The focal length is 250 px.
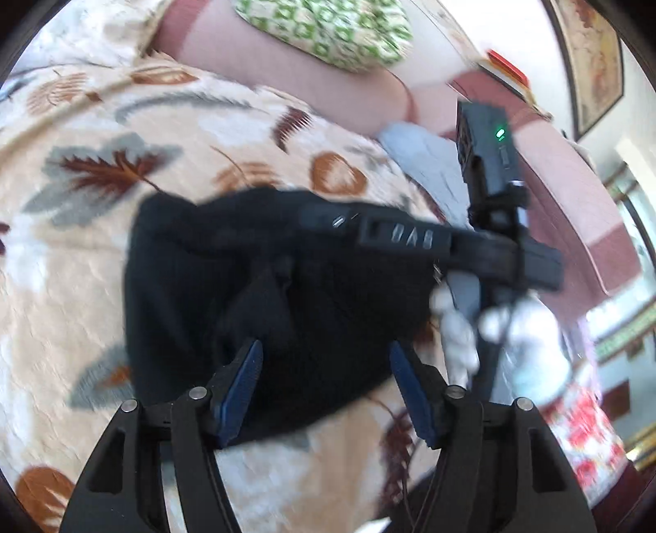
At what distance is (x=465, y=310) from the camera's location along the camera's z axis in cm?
14.7

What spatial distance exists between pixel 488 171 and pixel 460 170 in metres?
0.55

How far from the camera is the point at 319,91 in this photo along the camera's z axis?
1.586 ft

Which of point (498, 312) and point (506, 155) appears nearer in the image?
point (506, 155)

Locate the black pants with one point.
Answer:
(254, 295)

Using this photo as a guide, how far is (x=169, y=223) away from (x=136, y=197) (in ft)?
0.22

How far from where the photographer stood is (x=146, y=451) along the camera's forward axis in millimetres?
50

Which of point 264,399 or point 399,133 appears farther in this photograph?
point 399,133

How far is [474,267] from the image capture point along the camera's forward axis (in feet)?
0.36

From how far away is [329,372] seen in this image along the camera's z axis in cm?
17.9

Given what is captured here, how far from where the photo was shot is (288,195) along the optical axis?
9.29 inches

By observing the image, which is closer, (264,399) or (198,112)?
(264,399)

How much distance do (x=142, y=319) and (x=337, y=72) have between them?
24.45 inches

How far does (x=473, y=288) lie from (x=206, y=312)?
167 mm

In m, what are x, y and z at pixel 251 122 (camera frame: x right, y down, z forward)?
(-0.113, -0.231, 0.317)

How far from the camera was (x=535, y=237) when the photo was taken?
1.862 feet

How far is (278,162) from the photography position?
12.00 inches

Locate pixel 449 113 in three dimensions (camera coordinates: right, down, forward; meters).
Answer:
(0.434, -0.577, 0.680)
